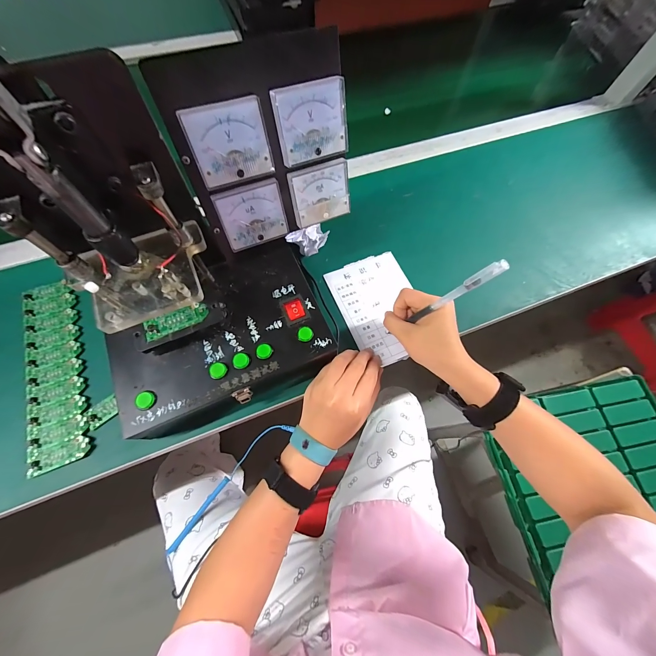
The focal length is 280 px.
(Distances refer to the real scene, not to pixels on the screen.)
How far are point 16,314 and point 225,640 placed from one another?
41.5 centimetres

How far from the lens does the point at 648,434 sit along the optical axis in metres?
0.555

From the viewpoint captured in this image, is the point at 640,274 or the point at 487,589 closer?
the point at 487,589

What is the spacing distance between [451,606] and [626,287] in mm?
1261

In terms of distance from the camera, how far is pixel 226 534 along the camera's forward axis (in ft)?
0.961

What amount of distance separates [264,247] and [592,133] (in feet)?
2.098

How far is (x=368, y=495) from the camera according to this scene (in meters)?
0.463

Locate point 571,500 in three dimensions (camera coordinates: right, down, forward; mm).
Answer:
(232, 164, 268)

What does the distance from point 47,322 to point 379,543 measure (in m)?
0.526

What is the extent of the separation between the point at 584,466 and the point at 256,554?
326 millimetres

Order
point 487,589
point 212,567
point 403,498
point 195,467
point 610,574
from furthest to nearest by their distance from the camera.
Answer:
point 487,589 > point 195,467 > point 403,498 > point 212,567 > point 610,574

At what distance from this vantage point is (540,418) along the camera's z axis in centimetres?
29.8

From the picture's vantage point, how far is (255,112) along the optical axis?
0.237 meters

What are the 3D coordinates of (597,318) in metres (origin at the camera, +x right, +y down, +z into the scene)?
(1.014, -0.034, 1.060)

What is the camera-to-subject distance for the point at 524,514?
51.7 cm

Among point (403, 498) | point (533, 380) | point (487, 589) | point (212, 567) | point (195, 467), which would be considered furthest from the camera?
point (533, 380)

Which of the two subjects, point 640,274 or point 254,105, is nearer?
point 254,105

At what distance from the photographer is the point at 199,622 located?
0.244 m

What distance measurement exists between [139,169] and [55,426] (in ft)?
0.933

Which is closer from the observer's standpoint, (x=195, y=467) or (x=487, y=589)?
(x=195, y=467)

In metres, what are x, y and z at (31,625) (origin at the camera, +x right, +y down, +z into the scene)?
(-0.773, 0.777, 0.734)

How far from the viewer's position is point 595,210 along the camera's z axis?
436mm

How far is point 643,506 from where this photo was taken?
0.819 feet
